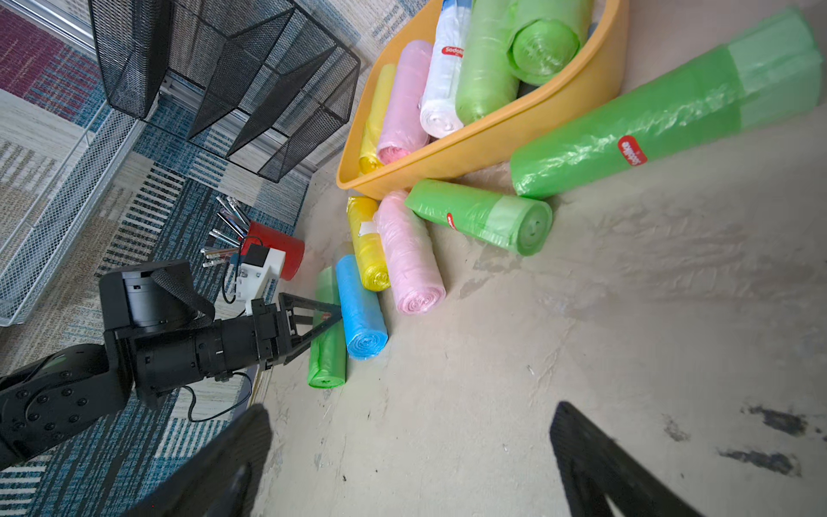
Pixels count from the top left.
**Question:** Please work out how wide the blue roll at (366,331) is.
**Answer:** 4.5 cm

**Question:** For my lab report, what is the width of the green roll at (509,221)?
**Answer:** 3.9 cm

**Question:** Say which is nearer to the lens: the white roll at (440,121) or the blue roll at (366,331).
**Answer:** the white roll

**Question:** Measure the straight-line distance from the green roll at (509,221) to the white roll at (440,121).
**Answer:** 12.3 cm

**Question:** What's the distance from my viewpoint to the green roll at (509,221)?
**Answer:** 21.8 cm

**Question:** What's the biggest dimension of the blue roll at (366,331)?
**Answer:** 12.8 cm

